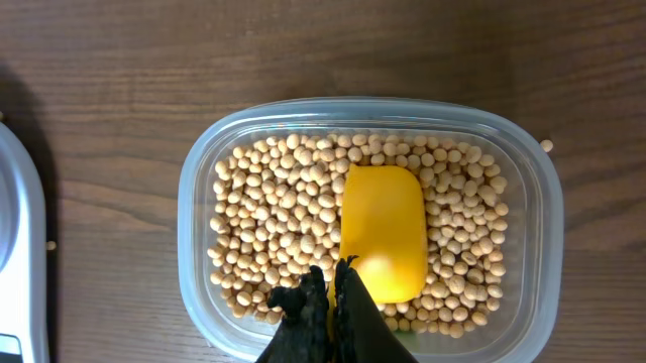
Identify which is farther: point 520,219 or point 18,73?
point 18,73

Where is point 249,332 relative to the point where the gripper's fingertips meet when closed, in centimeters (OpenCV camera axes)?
(-3.3, 3.8, 6.0)

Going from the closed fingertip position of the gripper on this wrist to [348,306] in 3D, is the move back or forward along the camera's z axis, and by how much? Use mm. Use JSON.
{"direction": "back", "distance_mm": 25}

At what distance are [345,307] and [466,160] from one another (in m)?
0.105

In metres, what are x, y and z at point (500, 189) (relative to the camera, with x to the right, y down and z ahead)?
(0.081, 0.004, 0.146)

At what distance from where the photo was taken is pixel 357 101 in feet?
0.443

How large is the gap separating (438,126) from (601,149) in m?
0.121

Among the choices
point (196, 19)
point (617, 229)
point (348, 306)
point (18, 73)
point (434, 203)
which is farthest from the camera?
point (18, 73)

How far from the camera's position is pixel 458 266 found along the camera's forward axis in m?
0.155

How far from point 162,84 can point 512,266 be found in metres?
0.235

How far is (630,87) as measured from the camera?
182 millimetres

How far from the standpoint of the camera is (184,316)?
23.3cm

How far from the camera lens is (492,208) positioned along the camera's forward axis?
0.151m

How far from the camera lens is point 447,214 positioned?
0.154m

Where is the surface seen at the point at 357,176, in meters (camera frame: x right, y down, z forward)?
(0.017, -0.001, 0.145)

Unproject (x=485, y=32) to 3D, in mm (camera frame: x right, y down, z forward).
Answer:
(98, -87, 192)

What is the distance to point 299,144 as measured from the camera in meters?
0.158

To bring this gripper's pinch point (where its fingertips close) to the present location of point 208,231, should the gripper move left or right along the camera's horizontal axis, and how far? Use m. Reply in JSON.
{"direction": "left", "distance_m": 0.053}

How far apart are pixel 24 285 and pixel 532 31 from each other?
0.368 metres

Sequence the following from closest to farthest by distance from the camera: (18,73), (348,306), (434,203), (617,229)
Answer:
1. (348,306)
2. (434,203)
3. (617,229)
4. (18,73)

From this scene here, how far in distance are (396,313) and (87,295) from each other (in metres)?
0.230

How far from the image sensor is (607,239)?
18.8 centimetres

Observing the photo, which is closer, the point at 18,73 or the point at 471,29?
the point at 471,29

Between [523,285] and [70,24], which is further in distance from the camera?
[70,24]

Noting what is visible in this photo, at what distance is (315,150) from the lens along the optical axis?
0.516 feet

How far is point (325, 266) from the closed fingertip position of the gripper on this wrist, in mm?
62

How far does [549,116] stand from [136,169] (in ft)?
0.883
